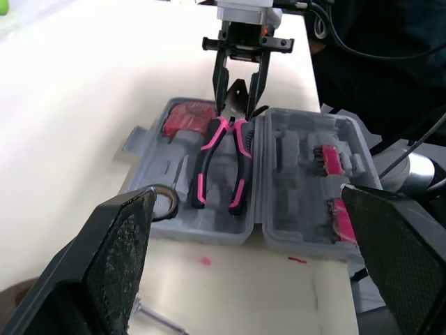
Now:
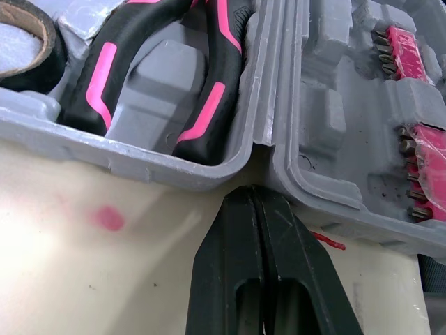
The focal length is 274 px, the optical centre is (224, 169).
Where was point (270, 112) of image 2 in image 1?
[259, 209]
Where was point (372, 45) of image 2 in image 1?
[314, 158]
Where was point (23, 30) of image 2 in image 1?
[164, 195]
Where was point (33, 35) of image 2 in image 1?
[168, 196]
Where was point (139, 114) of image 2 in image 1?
[208, 218]
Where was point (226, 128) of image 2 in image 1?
[243, 218]
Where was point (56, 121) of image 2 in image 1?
[182, 227]
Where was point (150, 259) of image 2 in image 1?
[223, 274]
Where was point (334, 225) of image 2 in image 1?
[292, 251]
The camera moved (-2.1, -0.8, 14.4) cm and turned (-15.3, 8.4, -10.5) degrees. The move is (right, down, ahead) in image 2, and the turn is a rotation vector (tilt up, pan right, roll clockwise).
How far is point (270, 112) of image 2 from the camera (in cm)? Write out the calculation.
Match in image 1: (259, 209)
Lens distortion: small
Corrected for the turn = (259, 209) rotated by (15.3, -8.4, 10.5) degrees = (217, 138)
Parallax in x = 217 - 270 = -53 px
Pixels from centre = 217 - 224 = -7 px
Depth = (focal length * move right - pixels from centre * move ahead) / parallax = (274 * (-2.1) - (-7) * 14.4) / (-53) = (-575.4 - (-100.8)) / (-53) = -474.6 / (-53) = 9.0 cm
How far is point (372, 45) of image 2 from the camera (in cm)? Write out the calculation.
Match in image 1: (314, 158)
Lens distortion: small
Corrected for the turn = (314, 158) rotated by (15.3, -8.4, 10.5) degrees = (281, 98)
Parallax in x = 281 - 372 = -91 px
Pixels from centre = 281 - 224 = 57 px
Depth = (focal length * move right - pixels from centre * move ahead) / parallax = (274 * (-2.1) - 57 * 14.4) / (-91) = (-575.4 - 820.8) / (-91) = -1396.2 / (-91) = 15.3 cm
